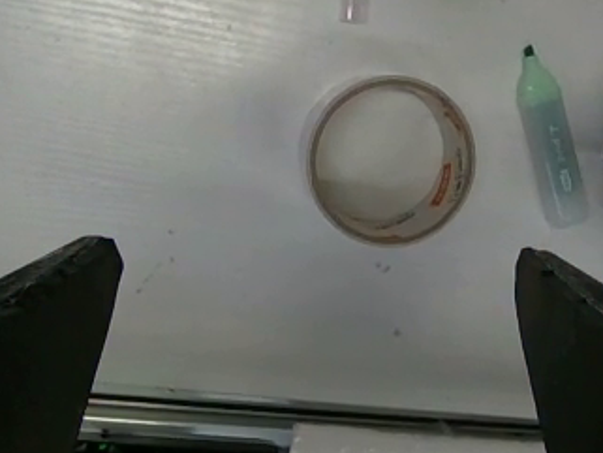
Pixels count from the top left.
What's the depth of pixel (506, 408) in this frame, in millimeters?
Somewhere near 442 millimeters.
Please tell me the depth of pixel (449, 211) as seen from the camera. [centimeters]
Pixel (449, 211) sits about 37.0 centimeters away.
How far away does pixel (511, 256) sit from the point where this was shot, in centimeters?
The camera is 42.2 centimeters from pixel (511, 256).
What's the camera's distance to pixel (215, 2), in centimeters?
It's 38.0 centimeters away.
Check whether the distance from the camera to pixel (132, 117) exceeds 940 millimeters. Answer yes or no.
no
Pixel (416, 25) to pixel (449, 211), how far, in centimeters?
Around 10.4 centimeters, point to point.
